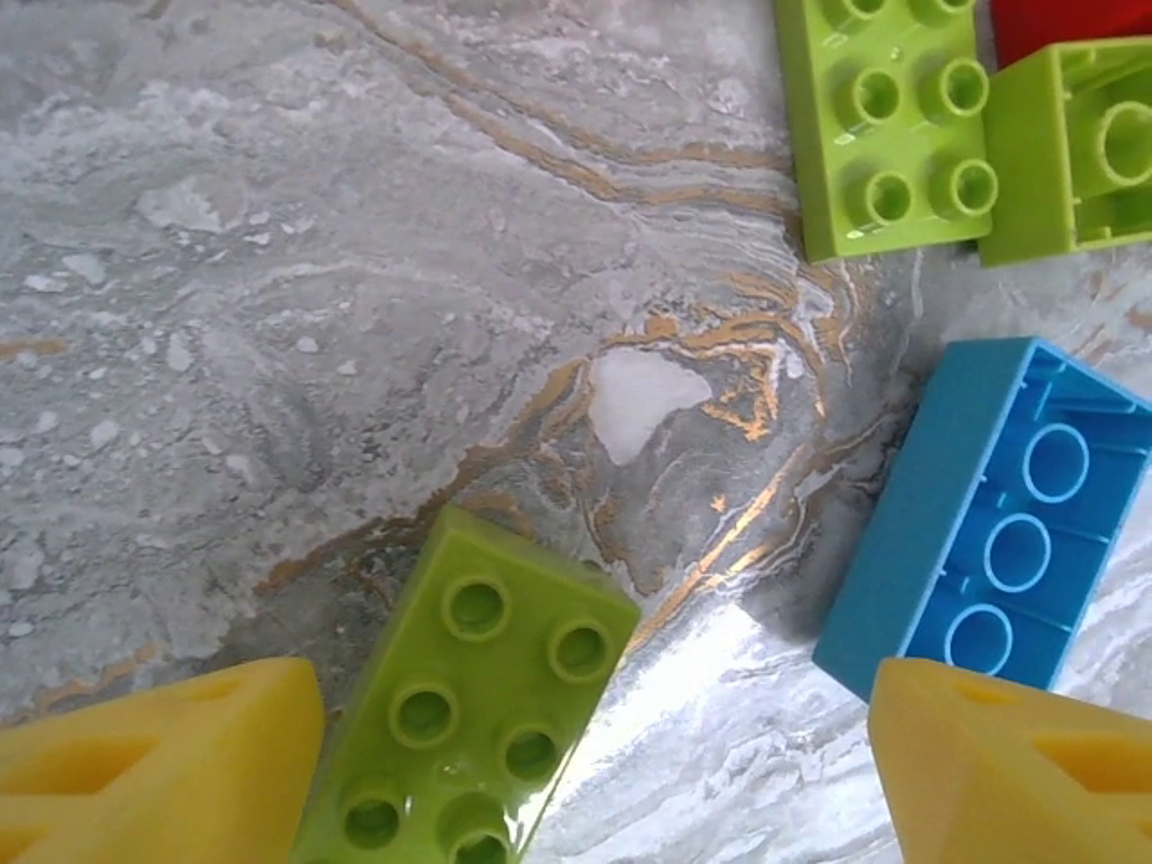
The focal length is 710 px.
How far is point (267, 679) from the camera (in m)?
0.082
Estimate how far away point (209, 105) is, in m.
0.103
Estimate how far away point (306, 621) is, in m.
0.112
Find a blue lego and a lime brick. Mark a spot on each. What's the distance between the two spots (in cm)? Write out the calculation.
Blue lego: pixel (1021, 463), depth ≈ 11.2 cm
Lime brick: pixel (886, 81), depth ≈ 11.3 cm
Offset across the image ≈ 6.5 cm
Depth offset = 11.3 - 11.2 = 0.1 cm
Total distance = √(offset across the image² + depth offset²) = √(6.5² + 0.1²) = 6.5 cm
